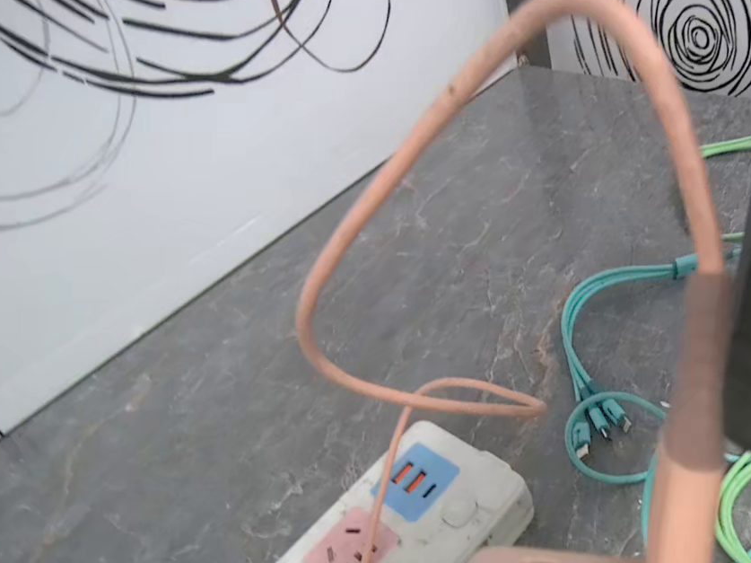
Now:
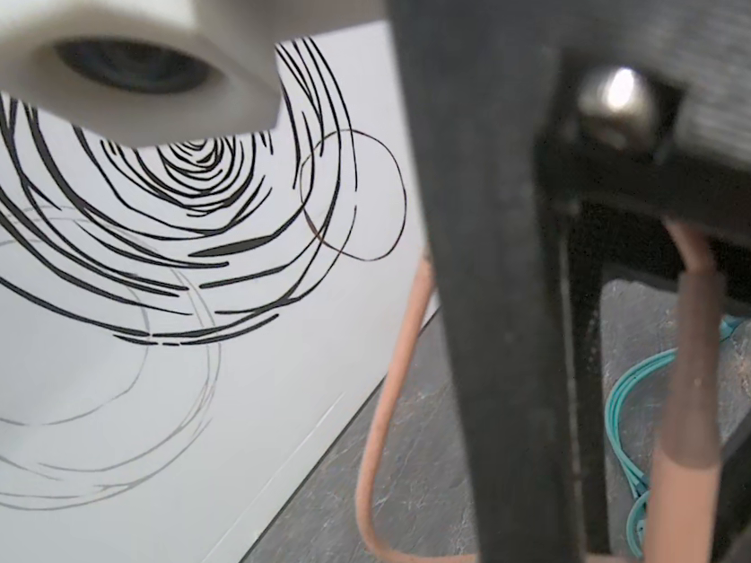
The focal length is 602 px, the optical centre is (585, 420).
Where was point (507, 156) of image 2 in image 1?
moved
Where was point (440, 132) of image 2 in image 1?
moved
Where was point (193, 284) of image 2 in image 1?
[115, 14]
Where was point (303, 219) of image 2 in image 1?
out of view
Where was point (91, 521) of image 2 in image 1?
out of view
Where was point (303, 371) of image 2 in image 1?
[231, 168]
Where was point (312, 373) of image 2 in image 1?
[241, 174]
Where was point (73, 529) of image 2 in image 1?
out of view
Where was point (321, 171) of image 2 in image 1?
out of view
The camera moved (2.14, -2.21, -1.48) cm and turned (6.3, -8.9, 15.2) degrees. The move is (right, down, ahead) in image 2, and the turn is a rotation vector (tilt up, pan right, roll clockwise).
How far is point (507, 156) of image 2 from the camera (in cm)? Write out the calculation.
Same point in image 1: it moved, so can't triangulate
Depth ≈ 4.7 cm
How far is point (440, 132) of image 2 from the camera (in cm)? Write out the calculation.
Same point in image 1: it moved, so can't triangulate
Depth ≈ 4.7 cm
